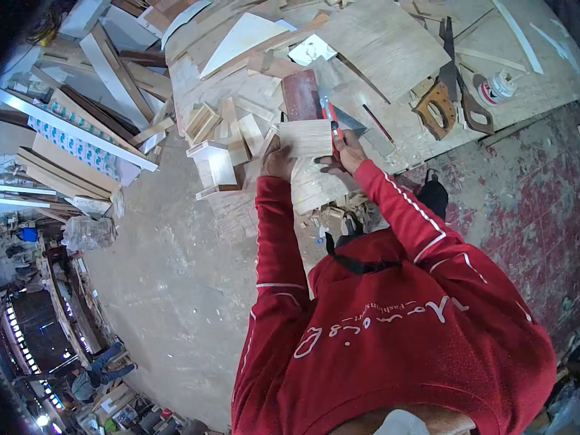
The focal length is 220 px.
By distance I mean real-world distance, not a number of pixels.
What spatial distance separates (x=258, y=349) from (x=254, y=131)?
1.761ft

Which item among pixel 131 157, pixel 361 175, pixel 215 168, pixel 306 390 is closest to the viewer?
pixel 306 390

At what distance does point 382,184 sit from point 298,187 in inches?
10.57

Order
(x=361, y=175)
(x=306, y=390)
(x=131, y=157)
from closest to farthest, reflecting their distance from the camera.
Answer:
(x=306, y=390), (x=361, y=175), (x=131, y=157)

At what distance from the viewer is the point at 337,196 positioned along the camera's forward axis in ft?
1.91

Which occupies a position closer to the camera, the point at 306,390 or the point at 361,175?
the point at 306,390

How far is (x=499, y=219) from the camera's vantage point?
0.91m

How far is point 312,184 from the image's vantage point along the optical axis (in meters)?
0.59

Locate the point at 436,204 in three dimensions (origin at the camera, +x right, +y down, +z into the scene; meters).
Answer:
(0.741, -0.072, 0.957)

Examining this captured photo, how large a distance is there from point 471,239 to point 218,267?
5.587 feet

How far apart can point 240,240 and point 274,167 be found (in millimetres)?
315

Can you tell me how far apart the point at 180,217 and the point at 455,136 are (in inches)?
72.56

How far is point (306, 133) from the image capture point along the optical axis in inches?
18.54

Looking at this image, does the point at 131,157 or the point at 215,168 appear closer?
the point at 215,168

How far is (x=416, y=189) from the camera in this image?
104.4 cm

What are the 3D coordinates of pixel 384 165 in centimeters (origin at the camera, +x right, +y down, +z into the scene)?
(24.2, -13.7, 53.1)

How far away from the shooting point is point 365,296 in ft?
0.96

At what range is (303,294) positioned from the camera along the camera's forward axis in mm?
395

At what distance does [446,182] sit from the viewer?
0.99 m

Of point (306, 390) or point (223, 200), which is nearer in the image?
point (306, 390)

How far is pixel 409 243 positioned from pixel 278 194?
0.838 feet

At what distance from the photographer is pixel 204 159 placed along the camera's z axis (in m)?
0.67

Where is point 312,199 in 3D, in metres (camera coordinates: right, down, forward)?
(0.061, -0.050, 0.605)
